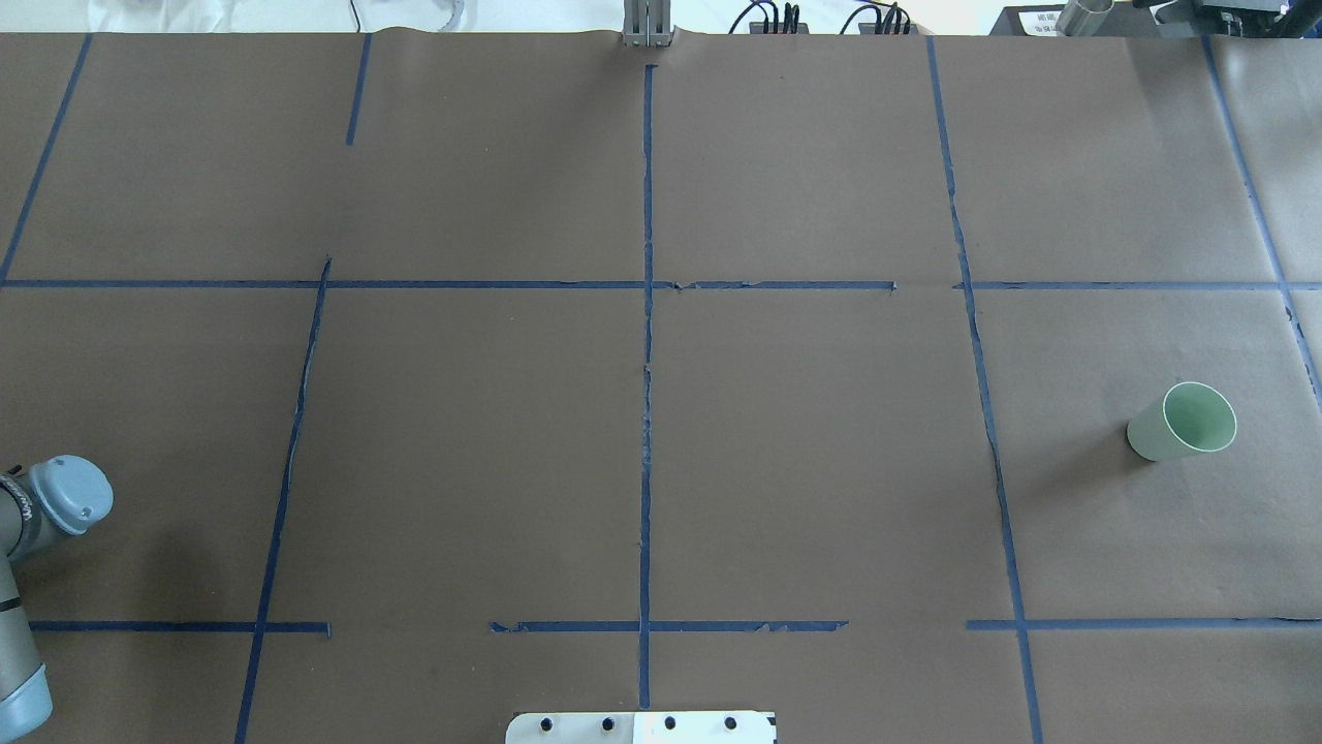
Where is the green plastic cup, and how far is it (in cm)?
(1149, 436), 79.0 cm
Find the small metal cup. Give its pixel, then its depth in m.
(1074, 20), 1.079 m
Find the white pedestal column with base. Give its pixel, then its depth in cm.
(587, 726), 71.0 cm
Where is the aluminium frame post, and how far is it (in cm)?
(646, 23), 99.0 cm
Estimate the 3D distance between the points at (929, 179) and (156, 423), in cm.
99.3
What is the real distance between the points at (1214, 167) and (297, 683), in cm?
128.3
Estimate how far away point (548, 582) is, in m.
0.771
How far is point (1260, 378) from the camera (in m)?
0.860
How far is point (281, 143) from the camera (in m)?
0.971
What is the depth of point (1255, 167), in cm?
97.2
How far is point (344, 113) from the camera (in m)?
0.983
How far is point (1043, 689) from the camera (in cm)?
73.8
